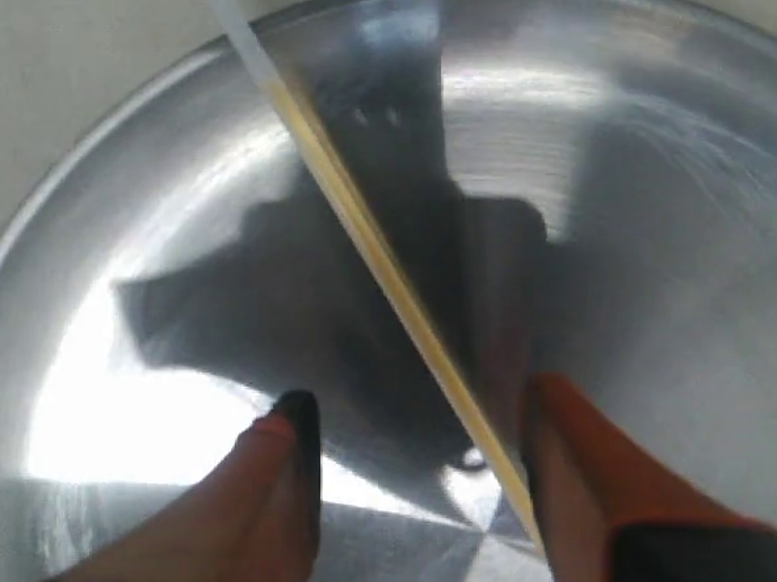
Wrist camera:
1. left/right distance from the fingertips to the stick near (356, 222)
0.016m left.
2. How does the arm need to move the fingertips, in the gripper frame, to reach the shiny plate near (656, 168)?
0.055m right; 0.041m up; 0.048m forward.
3. In the image seen by the wrist camera, must the arm shift upward or downward to aim at the stick near (356, 222)?
Up.
4. Would the stick near (356, 222) remain out ahead of the end effector after it moves 0.07m forward? (Y/N)
N.
